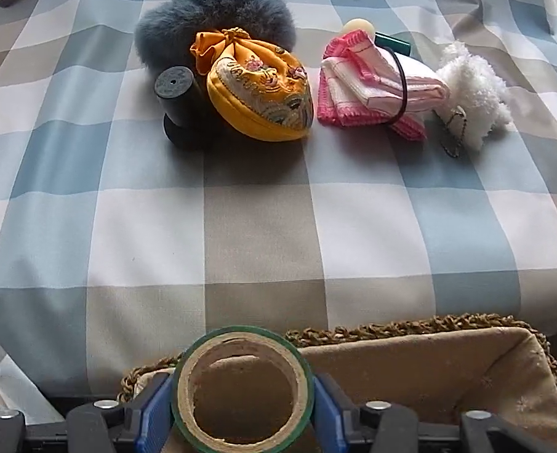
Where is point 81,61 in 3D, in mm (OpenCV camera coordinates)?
(-153, -136, 327)

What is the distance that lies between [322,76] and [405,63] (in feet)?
0.22

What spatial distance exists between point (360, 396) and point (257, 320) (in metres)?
0.08

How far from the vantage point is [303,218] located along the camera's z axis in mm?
261

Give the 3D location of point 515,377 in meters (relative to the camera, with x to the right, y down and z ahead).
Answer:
(0.141, 0.084, 0.233)

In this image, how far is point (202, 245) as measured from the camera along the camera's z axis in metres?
0.24

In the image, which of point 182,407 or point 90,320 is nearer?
point 182,407

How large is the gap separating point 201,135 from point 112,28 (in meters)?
0.18

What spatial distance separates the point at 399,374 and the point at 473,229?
4.03 inches

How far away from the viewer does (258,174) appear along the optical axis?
0.28 m

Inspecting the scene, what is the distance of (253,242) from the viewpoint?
0.819 feet

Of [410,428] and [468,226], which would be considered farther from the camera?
[468,226]

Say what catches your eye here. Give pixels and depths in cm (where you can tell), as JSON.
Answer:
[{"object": "white plush toy", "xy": [474, 91], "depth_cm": 28.6}, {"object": "black spool", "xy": [176, 106], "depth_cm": 24.5}, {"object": "blue fur pompom", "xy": [218, 15], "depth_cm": 27.4}, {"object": "green tape roll", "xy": [242, 432]}, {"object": "yellow embroidered pouch", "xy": [259, 91], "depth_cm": 24.7}, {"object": "lined wicker basket", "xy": [426, 362], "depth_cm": 23.4}]

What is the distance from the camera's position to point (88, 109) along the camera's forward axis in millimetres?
300

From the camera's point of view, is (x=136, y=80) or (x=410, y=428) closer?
(x=410, y=428)

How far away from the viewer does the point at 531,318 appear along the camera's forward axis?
25.8cm

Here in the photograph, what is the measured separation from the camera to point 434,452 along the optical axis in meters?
0.09

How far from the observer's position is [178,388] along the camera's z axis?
131 mm
